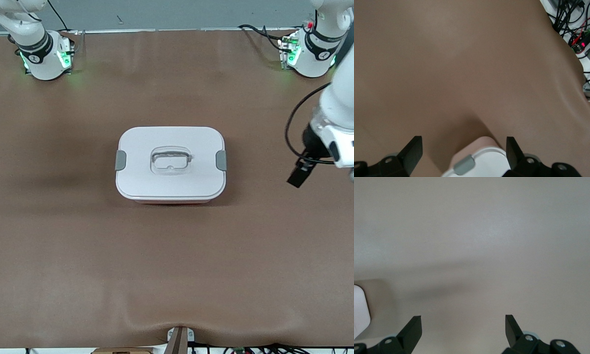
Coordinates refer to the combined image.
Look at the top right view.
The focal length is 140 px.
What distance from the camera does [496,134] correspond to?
564 millimetres

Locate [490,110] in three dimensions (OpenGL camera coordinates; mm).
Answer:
(67, -78, -552)

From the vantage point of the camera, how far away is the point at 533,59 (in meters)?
0.537

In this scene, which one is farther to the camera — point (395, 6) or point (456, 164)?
point (395, 6)

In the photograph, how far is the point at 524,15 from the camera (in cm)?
51.8

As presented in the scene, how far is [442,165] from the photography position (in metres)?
0.572

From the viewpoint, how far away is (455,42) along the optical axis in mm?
520

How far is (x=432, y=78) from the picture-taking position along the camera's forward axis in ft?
1.744

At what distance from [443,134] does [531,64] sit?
429mm

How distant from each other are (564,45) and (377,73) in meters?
0.704

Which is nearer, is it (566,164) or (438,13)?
(566,164)

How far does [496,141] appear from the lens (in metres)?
0.567

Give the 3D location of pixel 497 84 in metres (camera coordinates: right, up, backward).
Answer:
(0.090, 0.019, -0.542)

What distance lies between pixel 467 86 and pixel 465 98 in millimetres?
44

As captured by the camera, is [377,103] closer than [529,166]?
No

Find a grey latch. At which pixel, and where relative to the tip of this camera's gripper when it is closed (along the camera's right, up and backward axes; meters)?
[464, 164], offset (-0.016, -0.150, -0.240)

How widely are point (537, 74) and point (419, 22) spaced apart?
1.565 ft

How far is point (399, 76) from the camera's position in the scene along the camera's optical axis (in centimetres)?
52.6
